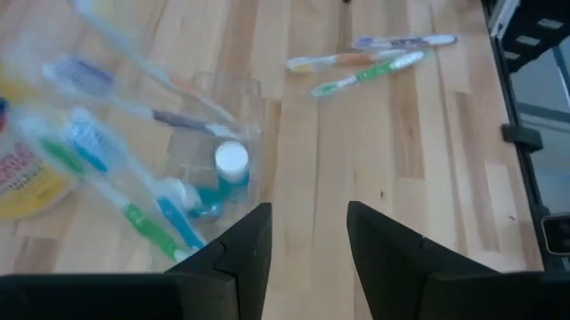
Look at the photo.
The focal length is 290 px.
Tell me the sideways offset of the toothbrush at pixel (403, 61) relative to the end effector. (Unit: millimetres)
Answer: Right: 143 millimetres.
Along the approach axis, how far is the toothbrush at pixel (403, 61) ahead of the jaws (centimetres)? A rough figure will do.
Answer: 31 centimetres.
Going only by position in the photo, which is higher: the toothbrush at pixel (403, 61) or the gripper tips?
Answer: The toothbrush at pixel (403, 61).
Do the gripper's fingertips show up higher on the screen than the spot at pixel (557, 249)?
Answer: Yes.
